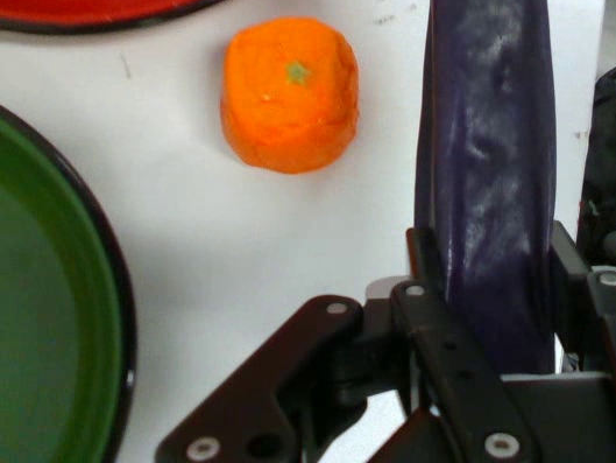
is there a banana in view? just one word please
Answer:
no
To pick up the tangerine seen at <289, 93>, how wide is it across? Roughly is fine.
Answer:
About 2 inches
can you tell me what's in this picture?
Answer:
a black gripper is holding a long dark purple object over a white surface, with an orange fruit and parts of a green dish and a red dish nearby.
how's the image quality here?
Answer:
bright but a bit soft and grainy
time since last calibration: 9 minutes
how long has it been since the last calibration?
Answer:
it's been 9 minutes since the last calibration.
